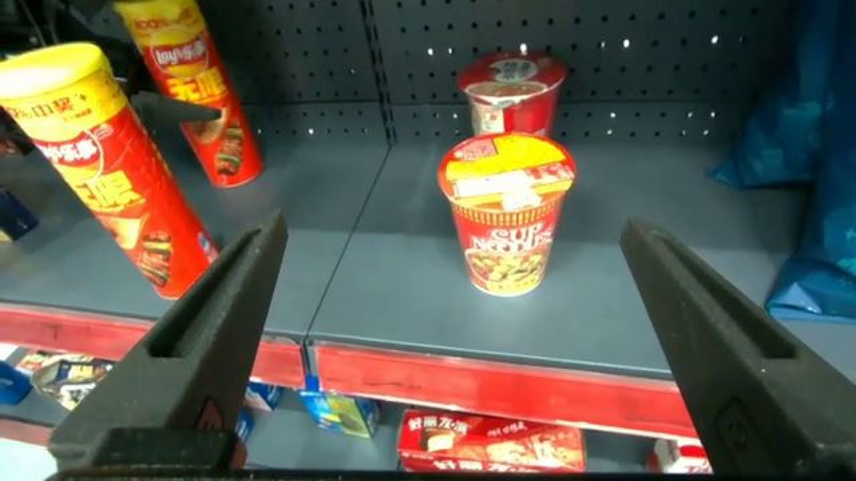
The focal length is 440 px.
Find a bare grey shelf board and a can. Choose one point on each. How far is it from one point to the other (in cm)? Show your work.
Bare grey shelf board: at (403, 302), depth ~ 37.7 cm
Can: at (63, 99), depth ~ 28.6 cm
Difference across the image ~ 26.3 cm
Depth difference = 37.7 - 28.6 = 9.1 cm
Distance = sqrt(difference across the image**2 + depth difference**2) = sqrt(26.3**2 + 9.1**2) = 27.8 cm
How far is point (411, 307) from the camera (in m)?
0.372
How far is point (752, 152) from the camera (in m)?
0.405
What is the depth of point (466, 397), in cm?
33.8
